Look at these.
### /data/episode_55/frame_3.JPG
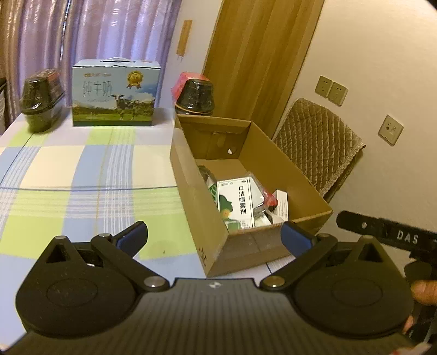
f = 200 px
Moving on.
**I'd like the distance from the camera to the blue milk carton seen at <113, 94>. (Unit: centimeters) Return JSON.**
{"result_cm": 52.2}

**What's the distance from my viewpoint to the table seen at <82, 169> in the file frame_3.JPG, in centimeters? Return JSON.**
{"result_cm": 41.1}

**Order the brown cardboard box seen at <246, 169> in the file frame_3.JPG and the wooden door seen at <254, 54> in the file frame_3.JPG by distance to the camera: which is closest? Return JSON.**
{"result": "brown cardboard box"}

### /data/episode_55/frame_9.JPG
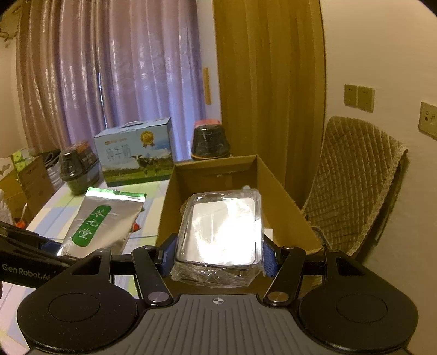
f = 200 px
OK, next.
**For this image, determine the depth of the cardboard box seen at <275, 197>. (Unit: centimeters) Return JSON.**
{"result_cm": 39.9}

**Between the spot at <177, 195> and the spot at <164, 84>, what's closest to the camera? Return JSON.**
{"result": "spot at <177, 195>"}

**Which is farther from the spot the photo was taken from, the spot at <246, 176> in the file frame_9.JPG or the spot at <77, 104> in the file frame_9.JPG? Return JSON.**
{"result": "spot at <77, 104> in the file frame_9.JPG"}

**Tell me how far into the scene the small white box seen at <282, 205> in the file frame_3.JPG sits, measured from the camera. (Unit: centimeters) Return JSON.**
{"result_cm": 39.9}

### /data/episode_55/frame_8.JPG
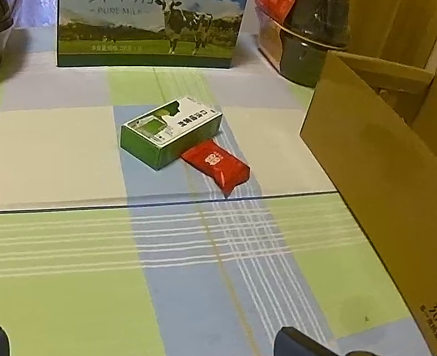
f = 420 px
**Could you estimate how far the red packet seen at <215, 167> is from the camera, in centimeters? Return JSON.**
{"result_cm": 43.8}

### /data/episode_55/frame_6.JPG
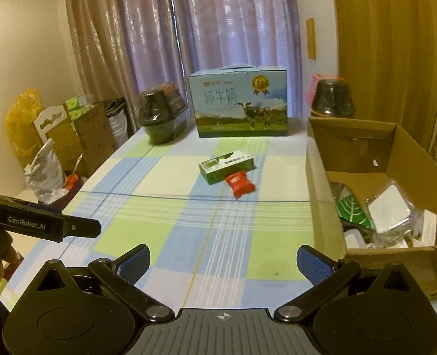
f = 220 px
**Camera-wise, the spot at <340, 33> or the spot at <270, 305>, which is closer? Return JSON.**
{"result": "spot at <270, 305>"}

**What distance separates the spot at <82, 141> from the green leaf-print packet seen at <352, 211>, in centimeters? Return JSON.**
{"result_cm": 132.2}

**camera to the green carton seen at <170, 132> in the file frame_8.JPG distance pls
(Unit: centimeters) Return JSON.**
{"result_cm": 44.0}

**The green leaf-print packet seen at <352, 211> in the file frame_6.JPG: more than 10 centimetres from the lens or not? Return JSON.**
{"result": true}

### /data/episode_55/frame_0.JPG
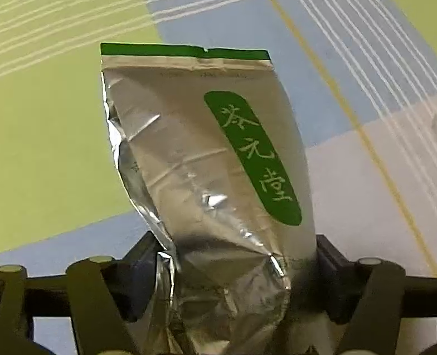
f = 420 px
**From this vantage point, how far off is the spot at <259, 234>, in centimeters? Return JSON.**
{"result_cm": 12.0}

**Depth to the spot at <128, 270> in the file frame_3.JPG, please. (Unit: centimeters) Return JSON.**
{"result_cm": 6.4}

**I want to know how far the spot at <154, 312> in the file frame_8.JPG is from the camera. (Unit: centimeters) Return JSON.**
{"result_cm": 30.8}

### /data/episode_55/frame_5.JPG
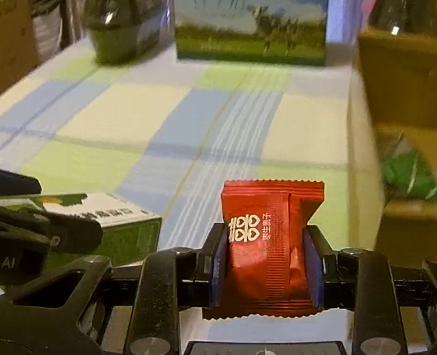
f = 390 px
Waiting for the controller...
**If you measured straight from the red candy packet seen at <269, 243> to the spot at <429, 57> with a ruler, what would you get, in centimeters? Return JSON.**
{"result_cm": 41.0}

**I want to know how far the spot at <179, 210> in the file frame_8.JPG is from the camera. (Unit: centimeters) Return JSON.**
{"result_cm": 40.1}

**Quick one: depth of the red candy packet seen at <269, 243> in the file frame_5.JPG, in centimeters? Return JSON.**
{"result_cm": 13.2}

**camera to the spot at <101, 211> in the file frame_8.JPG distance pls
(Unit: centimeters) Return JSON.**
{"result_cm": 37.6}

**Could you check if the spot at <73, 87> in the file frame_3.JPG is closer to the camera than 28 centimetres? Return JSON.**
{"result": false}

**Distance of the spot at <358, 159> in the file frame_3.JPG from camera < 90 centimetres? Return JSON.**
{"result": true}

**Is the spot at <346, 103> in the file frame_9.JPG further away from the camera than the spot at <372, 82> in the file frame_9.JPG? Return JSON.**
{"result": true}

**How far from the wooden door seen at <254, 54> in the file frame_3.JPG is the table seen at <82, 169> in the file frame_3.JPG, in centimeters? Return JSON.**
{"result_cm": 78.0}

